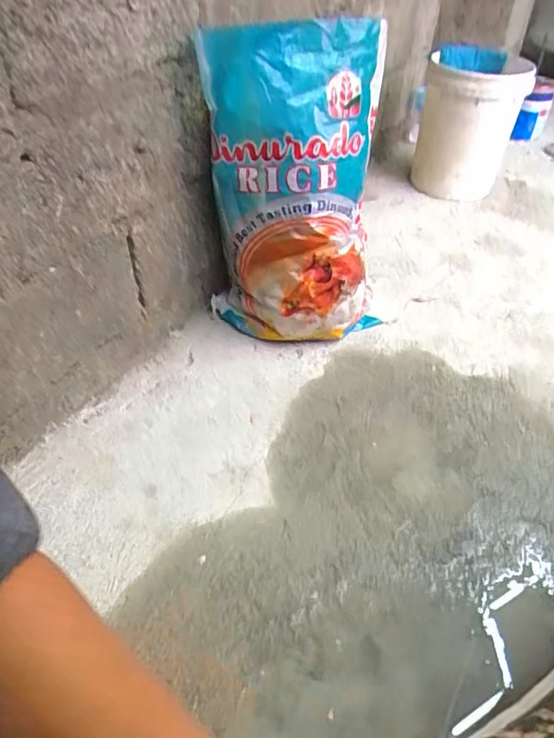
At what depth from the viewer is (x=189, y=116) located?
0.983 metres

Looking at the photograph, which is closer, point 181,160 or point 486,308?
point 181,160

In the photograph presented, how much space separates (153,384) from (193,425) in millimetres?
134

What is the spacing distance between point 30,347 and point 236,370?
0.411 m

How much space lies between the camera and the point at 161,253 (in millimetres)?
1041

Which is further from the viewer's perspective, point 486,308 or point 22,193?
point 486,308

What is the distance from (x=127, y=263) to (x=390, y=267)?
0.695m

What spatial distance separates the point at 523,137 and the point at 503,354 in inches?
44.25

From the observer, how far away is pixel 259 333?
1.174 m

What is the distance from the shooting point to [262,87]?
901mm

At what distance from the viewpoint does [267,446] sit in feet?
3.165

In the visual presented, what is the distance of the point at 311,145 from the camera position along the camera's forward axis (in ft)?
2.906

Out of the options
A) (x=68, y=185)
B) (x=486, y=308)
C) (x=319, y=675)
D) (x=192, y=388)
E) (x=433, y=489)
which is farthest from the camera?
(x=486, y=308)

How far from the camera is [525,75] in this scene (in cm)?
134.1

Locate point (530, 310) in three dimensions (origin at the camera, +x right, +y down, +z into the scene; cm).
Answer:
(62.0, -14.4, 127.6)

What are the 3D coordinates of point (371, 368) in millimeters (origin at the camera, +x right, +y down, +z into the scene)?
(204, -1, 1130)

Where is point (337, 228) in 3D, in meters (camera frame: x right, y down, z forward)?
(0.118, -0.273, 1.011)

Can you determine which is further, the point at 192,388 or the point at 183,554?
the point at 192,388

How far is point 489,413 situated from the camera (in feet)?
3.419

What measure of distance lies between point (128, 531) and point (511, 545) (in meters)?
0.616

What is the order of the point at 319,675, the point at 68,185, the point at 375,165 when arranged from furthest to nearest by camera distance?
the point at 375,165 → the point at 68,185 → the point at 319,675

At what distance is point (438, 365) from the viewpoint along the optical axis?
112.5 centimetres

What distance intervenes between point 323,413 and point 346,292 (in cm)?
25.6
